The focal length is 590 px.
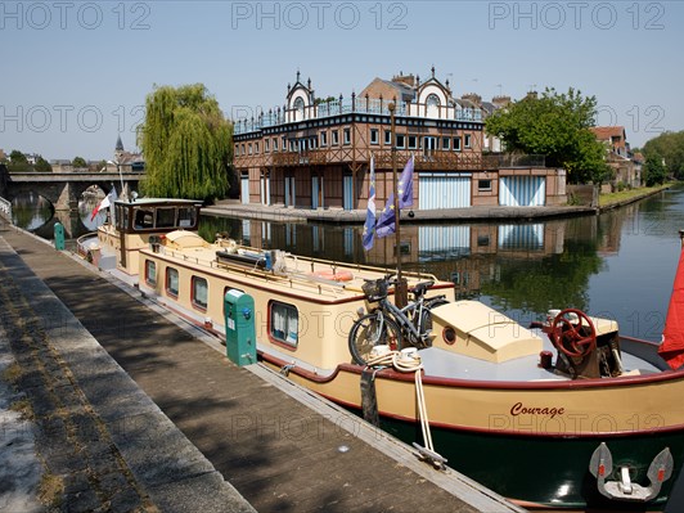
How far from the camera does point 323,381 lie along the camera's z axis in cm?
1022

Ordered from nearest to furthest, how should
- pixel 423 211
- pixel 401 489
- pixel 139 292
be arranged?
pixel 401 489, pixel 139 292, pixel 423 211

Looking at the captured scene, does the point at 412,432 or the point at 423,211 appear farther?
the point at 423,211

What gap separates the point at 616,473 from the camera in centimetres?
805

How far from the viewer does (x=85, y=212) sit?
251 feet

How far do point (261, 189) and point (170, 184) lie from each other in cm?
957

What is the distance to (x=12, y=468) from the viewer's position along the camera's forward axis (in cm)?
676

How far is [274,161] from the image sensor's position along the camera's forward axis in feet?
185

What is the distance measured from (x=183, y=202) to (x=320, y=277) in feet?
27.8

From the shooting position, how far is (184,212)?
62.3 feet

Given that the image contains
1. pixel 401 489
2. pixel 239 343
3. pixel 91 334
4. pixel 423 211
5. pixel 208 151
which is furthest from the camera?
pixel 208 151

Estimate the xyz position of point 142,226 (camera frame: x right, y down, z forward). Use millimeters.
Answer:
(-6236, -924, 18716)

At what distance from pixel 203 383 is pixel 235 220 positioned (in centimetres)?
4349

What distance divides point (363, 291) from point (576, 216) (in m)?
45.4

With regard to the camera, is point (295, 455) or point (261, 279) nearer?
point (295, 455)

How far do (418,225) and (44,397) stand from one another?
3689 centimetres

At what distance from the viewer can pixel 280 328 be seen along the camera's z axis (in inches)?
454

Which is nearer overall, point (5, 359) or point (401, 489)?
point (401, 489)

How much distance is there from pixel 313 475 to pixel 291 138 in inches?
2014

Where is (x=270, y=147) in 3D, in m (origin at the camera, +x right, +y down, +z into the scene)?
(-7.11, -10.91, 59.52)

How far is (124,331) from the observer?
13184 mm

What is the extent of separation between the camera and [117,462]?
6.92m

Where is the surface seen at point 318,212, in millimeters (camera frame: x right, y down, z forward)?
(-1981, -3658, 49756)
